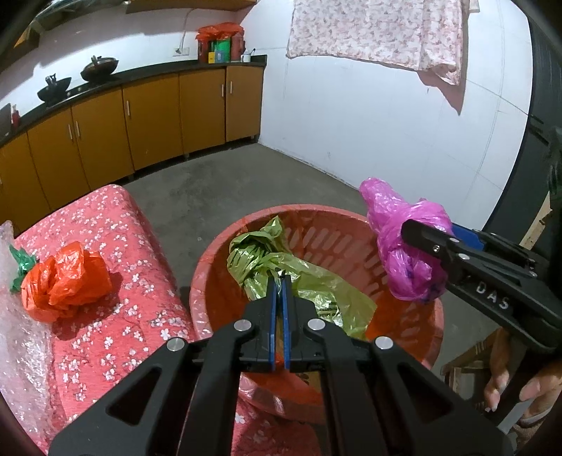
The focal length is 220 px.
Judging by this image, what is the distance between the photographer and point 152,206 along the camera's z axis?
3.615 feet

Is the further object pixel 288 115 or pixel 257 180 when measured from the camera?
pixel 288 115

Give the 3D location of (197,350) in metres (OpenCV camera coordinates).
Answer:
(-0.031, 0.045, 0.067)

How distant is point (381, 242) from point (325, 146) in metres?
1.41

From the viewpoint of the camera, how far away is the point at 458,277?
0.252 ft

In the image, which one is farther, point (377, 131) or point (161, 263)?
point (377, 131)

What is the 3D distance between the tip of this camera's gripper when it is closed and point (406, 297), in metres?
0.10

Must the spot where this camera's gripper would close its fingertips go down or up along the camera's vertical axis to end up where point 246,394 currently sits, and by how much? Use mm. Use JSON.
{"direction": "down", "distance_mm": 84}

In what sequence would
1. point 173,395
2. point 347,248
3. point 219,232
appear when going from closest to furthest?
point 173,395
point 347,248
point 219,232

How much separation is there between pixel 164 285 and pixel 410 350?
275 mm

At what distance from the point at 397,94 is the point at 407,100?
66 millimetres

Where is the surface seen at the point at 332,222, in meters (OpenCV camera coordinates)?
(0.077, -0.008, 0.317)

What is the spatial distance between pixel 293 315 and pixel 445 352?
91.6 centimetres

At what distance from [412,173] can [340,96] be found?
0.65m

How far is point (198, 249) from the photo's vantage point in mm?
900

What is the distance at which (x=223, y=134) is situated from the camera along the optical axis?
5.359 feet

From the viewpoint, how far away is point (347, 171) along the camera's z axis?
1.39 metres

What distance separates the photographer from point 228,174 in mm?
1431

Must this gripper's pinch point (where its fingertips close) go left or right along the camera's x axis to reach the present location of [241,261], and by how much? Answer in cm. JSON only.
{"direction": "left", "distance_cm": 2.6}

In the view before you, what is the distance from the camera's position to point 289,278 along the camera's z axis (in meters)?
0.12

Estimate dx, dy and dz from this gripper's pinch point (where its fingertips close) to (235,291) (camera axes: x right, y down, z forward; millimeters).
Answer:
(-60, 49, 146)

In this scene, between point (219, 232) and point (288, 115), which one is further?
point (288, 115)

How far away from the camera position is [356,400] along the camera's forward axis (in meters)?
0.04

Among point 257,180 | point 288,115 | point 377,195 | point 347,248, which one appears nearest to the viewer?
point 377,195

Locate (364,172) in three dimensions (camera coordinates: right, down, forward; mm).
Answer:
(537, -359, 1290)

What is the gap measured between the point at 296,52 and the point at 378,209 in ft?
5.31

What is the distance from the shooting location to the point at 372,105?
103.5cm
